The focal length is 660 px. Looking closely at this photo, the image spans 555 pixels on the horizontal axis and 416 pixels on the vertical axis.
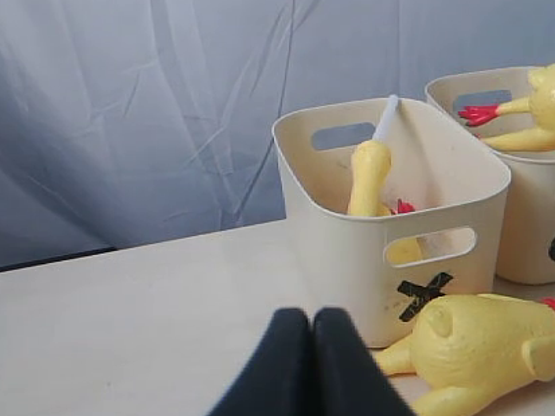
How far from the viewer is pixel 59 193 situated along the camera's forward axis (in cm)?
97.4

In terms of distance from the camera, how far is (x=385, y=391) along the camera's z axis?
8.8 cm

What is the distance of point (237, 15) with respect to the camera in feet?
2.617

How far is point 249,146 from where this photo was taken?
90.2 centimetres

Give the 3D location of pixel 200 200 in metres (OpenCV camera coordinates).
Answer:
(-0.108, -0.011, 0.942)

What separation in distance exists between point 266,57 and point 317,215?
0.361 meters

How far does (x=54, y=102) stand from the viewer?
841 mm

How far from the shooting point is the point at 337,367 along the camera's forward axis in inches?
3.71

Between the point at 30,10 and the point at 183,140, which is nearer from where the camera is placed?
the point at 30,10

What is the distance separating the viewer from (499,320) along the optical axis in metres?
0.507

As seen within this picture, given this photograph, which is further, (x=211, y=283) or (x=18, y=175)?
(x=18, y=175)

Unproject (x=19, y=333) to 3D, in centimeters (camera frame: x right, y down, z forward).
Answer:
(-24.4, 11.8, 65.1)

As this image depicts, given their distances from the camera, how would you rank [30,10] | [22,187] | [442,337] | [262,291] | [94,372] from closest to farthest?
[442,337]
[94,372]
[262,291]
[30,10]
[22,187]

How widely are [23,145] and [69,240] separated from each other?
0.644 feet

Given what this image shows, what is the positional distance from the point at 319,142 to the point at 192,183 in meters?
0.237

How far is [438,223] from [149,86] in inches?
18.27

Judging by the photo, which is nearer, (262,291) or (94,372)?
(94,372)

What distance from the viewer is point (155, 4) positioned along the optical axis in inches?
30.69

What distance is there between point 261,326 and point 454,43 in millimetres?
485

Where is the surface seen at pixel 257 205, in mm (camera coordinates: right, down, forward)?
(-29, -3, 955)

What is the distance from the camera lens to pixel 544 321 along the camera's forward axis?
0.519 m

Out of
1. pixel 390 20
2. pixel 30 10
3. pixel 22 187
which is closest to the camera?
pixel 30 10

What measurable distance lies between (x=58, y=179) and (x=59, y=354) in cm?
38.3
